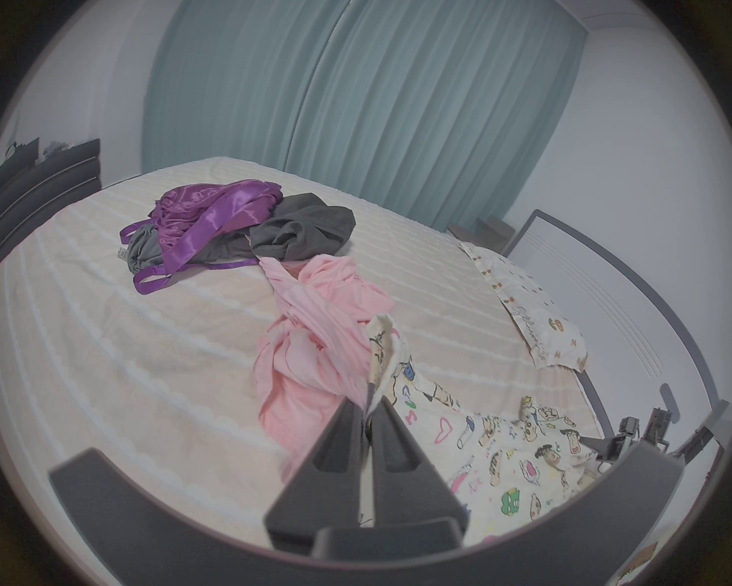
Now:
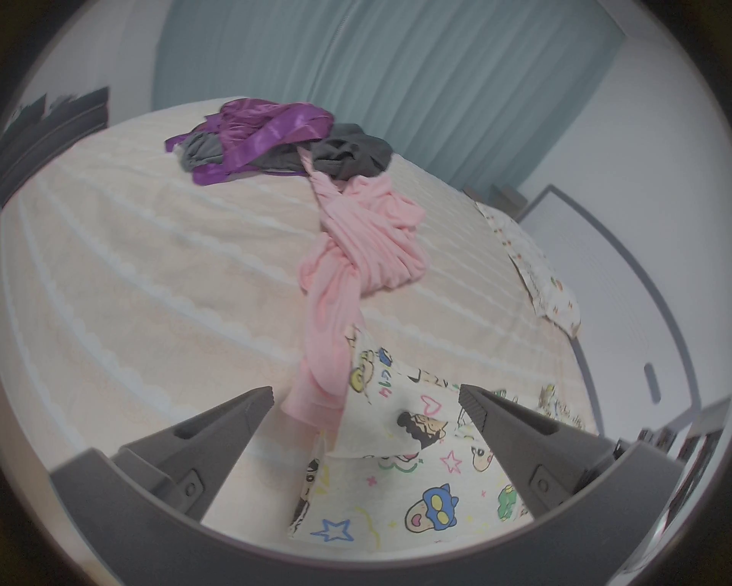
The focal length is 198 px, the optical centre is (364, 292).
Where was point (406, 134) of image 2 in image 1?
[384, 181]
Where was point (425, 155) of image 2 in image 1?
[405, 199]
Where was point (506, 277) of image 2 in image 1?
[498, 334]
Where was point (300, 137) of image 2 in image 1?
[239, 224]
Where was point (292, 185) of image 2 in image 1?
[236, 282]
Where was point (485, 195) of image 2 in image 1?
[471, 231]
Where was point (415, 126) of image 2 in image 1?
[392, 171]
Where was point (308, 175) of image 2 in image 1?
[257, 262]
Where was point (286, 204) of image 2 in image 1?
[224, 311]
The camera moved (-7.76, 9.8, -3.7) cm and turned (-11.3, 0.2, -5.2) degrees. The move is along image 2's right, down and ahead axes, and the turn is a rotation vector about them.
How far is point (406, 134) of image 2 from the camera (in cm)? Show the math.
Match in image 1: (384, 181)
Lens distortion: too large to triangulate
Depth by eye ≈ 110.4 cm
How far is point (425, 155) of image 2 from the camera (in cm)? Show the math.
Match in image 1: (405, 199)
Lens distortion: too large to triangulate
Depth by eye ≈ 119.5 cm
